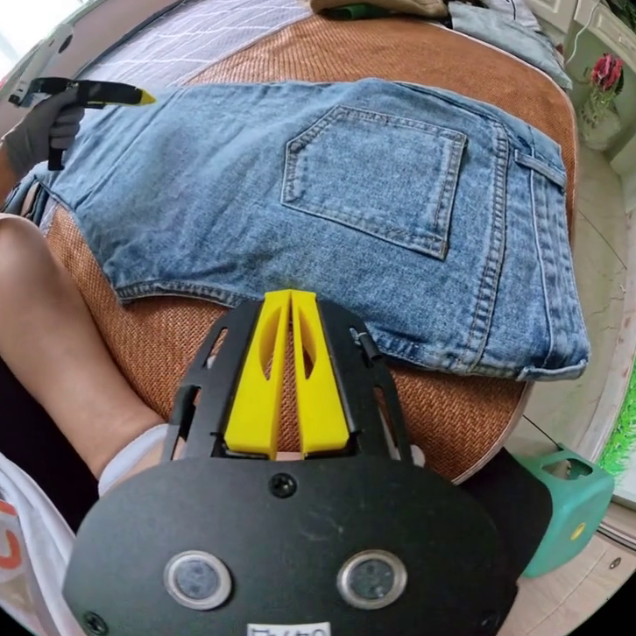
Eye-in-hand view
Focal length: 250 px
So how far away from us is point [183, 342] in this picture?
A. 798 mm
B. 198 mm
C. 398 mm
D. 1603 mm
B.
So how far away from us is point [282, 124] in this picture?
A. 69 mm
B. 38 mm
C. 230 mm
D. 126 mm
C.
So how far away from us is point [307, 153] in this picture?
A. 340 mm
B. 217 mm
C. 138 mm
B.
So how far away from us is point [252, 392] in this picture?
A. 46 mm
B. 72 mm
B.
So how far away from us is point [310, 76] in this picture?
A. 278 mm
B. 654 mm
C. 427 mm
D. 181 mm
A.
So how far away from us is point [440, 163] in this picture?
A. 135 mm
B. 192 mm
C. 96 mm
B.
